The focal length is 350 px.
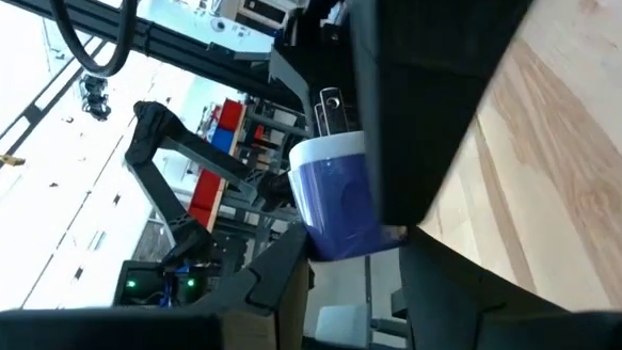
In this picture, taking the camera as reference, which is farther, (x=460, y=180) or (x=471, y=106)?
(x=460, y=180)

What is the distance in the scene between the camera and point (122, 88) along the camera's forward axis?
4.001 m

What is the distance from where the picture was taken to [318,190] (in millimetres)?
93

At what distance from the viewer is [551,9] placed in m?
0.311

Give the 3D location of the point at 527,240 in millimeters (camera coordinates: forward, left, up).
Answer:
(265, -170, -52)

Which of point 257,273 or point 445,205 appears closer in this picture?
point 257,273

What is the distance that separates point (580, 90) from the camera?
259 millimetres

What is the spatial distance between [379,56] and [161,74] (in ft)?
15.358

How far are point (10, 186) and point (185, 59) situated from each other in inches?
152.19

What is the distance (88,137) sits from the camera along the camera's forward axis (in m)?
3.832

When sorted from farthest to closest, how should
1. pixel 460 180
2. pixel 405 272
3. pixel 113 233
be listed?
pixel 113 233, pixel 460 180, pixel 405 272

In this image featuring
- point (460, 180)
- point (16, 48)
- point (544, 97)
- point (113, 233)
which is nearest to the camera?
point (544, 97)

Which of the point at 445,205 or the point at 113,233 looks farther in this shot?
the point at 113,233

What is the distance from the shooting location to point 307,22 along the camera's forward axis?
0.469 feet

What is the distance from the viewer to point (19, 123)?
3.283 metres

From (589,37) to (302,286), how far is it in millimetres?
315

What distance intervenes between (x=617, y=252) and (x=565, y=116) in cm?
11.1

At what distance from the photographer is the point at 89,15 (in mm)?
443

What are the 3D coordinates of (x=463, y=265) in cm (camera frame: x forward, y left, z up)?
(7.6, -3.4, -2.0)

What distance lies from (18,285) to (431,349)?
4534 mm

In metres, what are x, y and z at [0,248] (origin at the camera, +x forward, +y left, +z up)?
(3.304, 2.904, -0.685)

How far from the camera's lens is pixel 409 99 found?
0.227ft

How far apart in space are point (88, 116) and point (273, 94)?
409.3 centimetres
